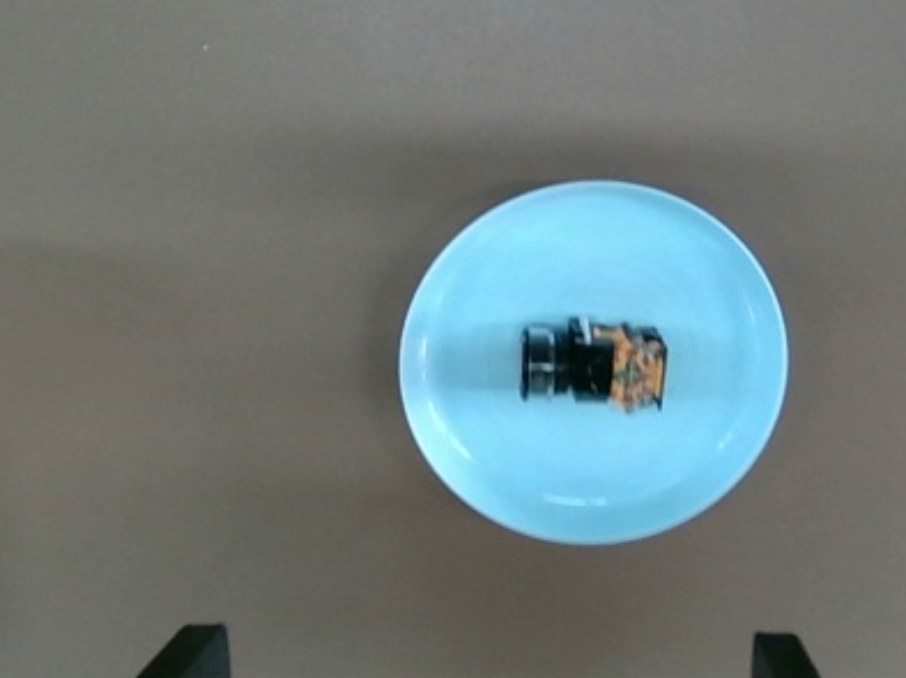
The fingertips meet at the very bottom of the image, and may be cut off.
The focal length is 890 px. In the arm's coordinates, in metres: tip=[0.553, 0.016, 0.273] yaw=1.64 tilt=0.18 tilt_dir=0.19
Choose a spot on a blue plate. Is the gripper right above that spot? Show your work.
Blue plate: pixel (610, 251)
Where the gripper would land: (515, 287)
Gap right in the image ≈ 0.045 m
Gap up in the image ≈ 0.017 m
Image right, in the arm's axes = (cos(yaw), sin(yaw)) = (cos(1.64), sin(1.64)) = (-0.069, 0.998)
Image up, in the arm's axes = (-sin(yaw), cos(yaw)) = (-0.998, -0.069)
Move = gap right × image right + gap up × image up = 0.045 × (-0.069, 0.998) + 0.017 × (-0.998, -0.069) = (-0.020, 0.044) m
New position = tip + move = (0.553, 0.016) + (-0.020, 0.044) = (0.533, 0.060) m
Distance to move = √((-0.020)² + 0.044²) = 0.048 m
Lined up (within 0.02 m)? 0.048 ≥ 0.02, so no
